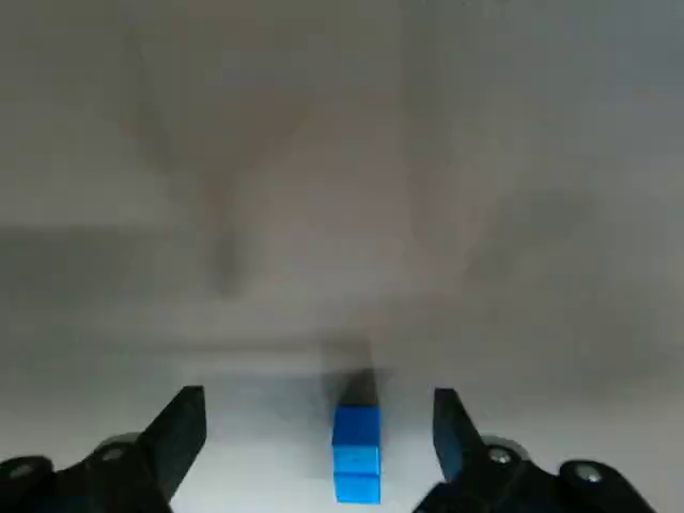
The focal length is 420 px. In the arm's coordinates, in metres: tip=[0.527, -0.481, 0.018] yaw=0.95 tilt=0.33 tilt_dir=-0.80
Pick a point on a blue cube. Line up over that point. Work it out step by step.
Blue cube: pixel (357, 454)
Going straight down, the gripper lands at: (326, 367)
Offset right in the picture ≈ 0.013 m
Offset up in the picture ≈ -0.022 m
Picture right, in the arm's axes = (cos(yaw), sin(yaw)) = (cos(0.95), sin(0.95)) = (0.582, 0.813)
Picture up, in the arm's axes = (-sin(yaw), cos(yaw)) = (-0.813, 0.582)
Move = offset right * picture right + offset up * picture up = 0.013 * (0.582, 0.813) + (-0.022) * (-0.813, 0.582) = (0.025, -0.002) m
New position = tip + move = (0.527, -0.481) + (0.025, -0.002) = (0.552, -0.483) m
Length of the move = sqrt(0.025^2 + (-0.002)^2) = 0.025 m
Lined up before moving (within 0.02 m)? 0.025 >= 0.02, so no
